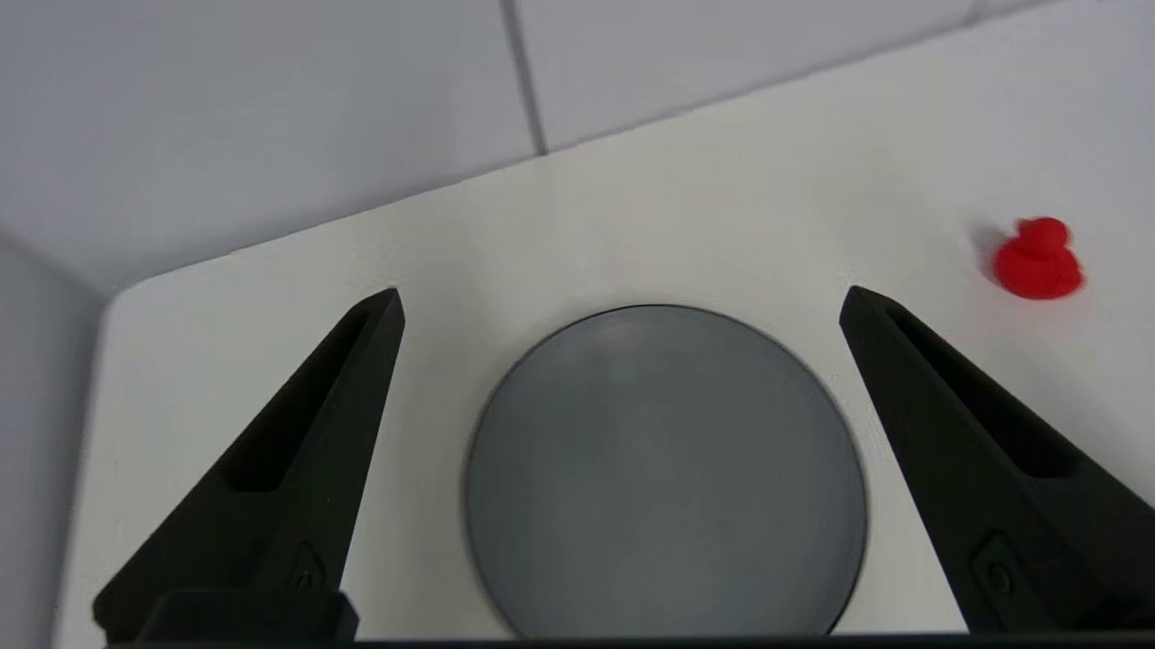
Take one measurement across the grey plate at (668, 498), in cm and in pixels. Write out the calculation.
Real size ≈ 22.3 cm
Edge pixels: (468, 473), (859, 468)
Size in the image = √((859 - 468)² + (473 - 468)²) = 391 px
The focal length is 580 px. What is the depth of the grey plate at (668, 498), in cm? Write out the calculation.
Depth = focal length × real size / size in the image = 580 × 22.3 / 391 = 33.1 cm
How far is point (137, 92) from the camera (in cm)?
36.8
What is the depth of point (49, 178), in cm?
39.9
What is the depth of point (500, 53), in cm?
41.8
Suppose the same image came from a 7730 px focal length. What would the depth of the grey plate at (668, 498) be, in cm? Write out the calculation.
Depth = focal length × real size / size in the image = 7730 × 22.3 / 391 = 440.9 cm
